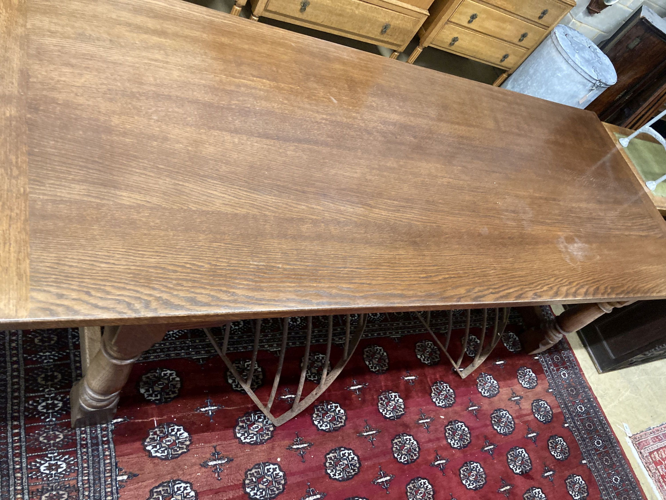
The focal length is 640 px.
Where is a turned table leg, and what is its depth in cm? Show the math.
Location: (567, 325)
Edge pixels: (523, 345), (633, 301)
Apparent size = sqrt((633 - 523)**2 + (345 - 301)**2) = 118 px
True size ~ 47.3 cm
Distance = focal length * true size / apparent size = 640 * 47.3 / 118 = 256.5 cm
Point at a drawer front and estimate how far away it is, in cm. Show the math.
Location: (477, 47)
Edge pixels: (437, 34), (519, 59)
Apparent size = sqrt((519 - 437)**2 + (59 - 34)**2) = 86 px
True size ~ 45.7 cm
Distance = focal length * true size / apparent size = 640 * 45.7 / 86 = 340.1 cm
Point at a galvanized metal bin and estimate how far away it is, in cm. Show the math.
Location: (564, 69)
Edge pixels: (507, 79), (612, 65)
Apparent size = sqrt((612 - 507)**2 + (79 - 65)**2) = 106 px
True size ~ 52.0 cm
Distance = focal length * true size / apparent size = 640 * 52.0 / 106 = 314.0 cm
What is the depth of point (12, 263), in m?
1.401
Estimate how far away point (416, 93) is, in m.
2.078
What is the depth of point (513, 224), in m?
1.954
